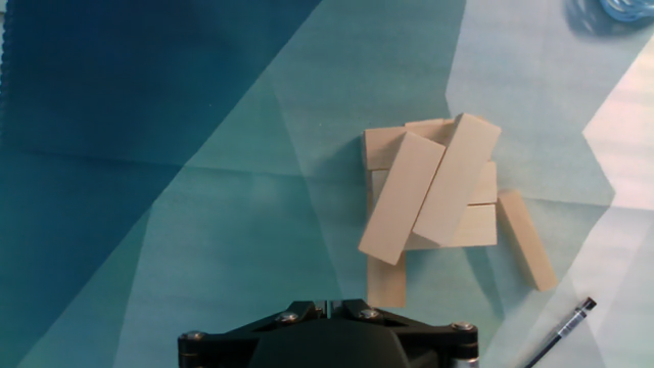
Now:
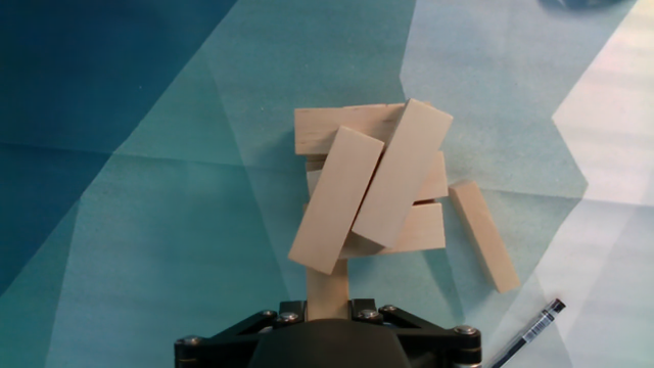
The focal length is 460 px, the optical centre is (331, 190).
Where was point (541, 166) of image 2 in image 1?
[573, 176]
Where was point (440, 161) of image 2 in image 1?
[496, 171]
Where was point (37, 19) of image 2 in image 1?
[113, 42]
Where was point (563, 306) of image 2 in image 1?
[594, 304]
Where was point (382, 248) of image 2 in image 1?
[439, 246]
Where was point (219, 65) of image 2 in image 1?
[281, 85]
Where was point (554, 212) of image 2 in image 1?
[585, 218]
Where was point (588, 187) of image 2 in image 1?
[615, 195]
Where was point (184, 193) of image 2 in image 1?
[248, 202]
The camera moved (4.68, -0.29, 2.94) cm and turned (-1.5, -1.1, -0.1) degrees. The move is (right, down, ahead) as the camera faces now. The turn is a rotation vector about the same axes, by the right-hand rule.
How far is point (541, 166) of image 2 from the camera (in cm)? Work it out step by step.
In image 1: (573, 176)
Lens distortion: small
Without the rotation = (573, 176) rotated by (1.5, 1.1, 0.1) degrees = (585, 164)
Shift in x = 585 - 541 = 44 px
Pixels from centre = 585 - 331 = 254 px
Depth = (focal length × move right - pixels from centre × move ahead) / shift = (460 × 4.68 - 254 × 2.94) / 44 = (2152.8 - 746.76) / 44 = 1406.04 / 44 = 32.0 cm
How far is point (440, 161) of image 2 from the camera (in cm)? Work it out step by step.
In image 1: (496, 171)
Lens distortion: small
Without the rotation = (496, 171) rotated by (1.5, 1.1, 0.1) degrees = (506, 159)
Shift in x = 506 - 440 = 66 px
Pixels from centre = 506 - 331 = 175 px
Depth = (focal length × move right - pixels from centre × move ahead) / shift = (460 × 4.68 - 175 × 2.94) / 66 = (2152.8 - 514.5) / 66 = 1638.3 / 66 = 24.8 cm
